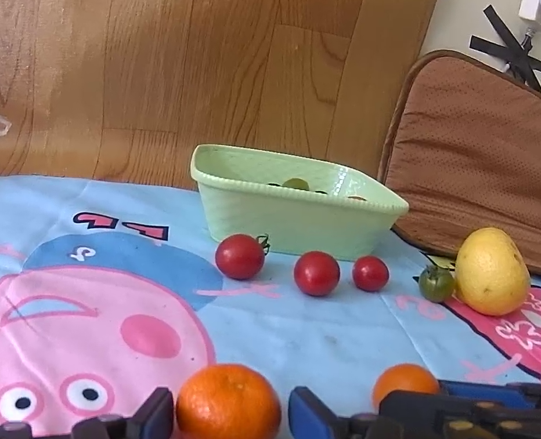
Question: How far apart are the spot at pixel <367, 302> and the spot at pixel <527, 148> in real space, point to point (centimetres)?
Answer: 42.2 cm

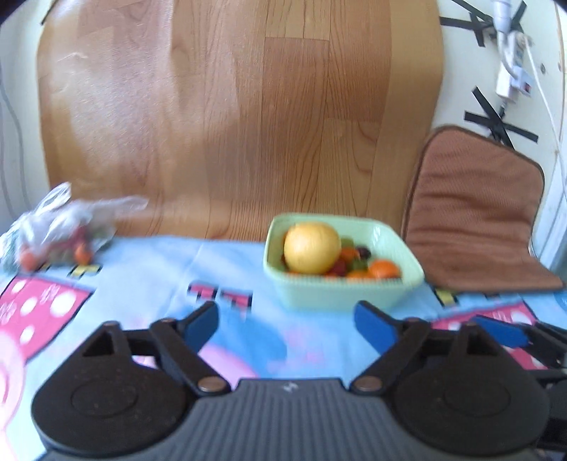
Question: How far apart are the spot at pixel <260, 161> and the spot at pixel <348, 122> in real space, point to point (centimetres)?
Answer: 14.6 cm

